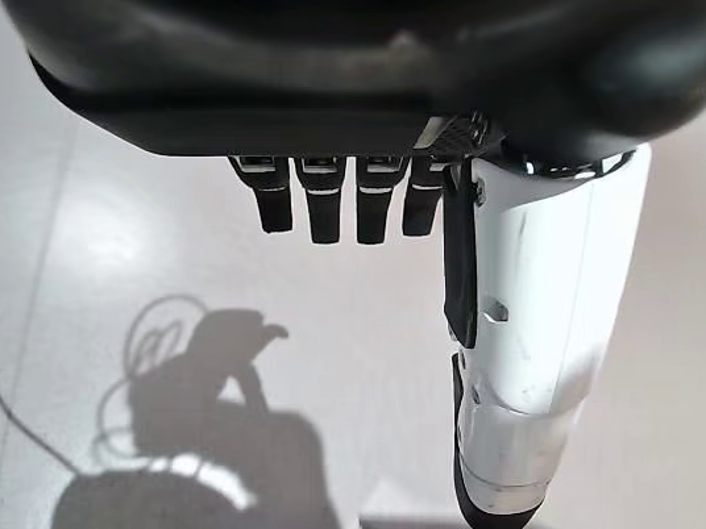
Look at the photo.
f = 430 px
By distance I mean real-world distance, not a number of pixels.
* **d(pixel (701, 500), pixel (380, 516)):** 62.9 cm.
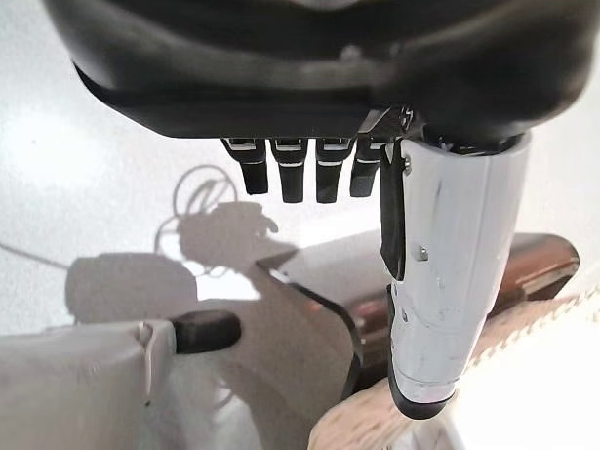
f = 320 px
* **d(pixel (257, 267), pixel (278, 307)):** 8.1 cm.
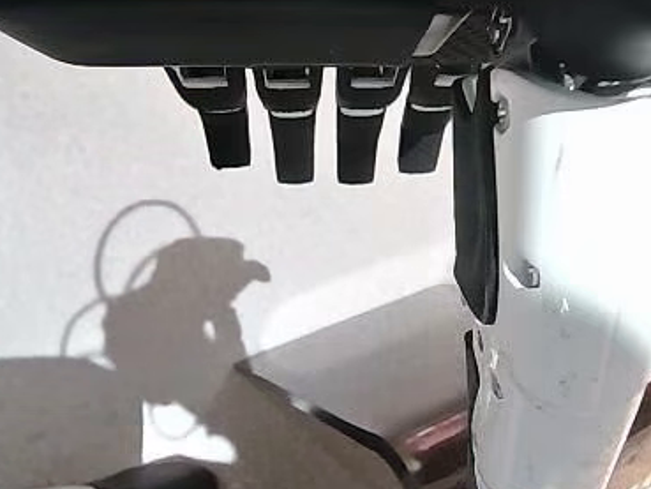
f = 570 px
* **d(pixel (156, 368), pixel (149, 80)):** 31.2 cm.
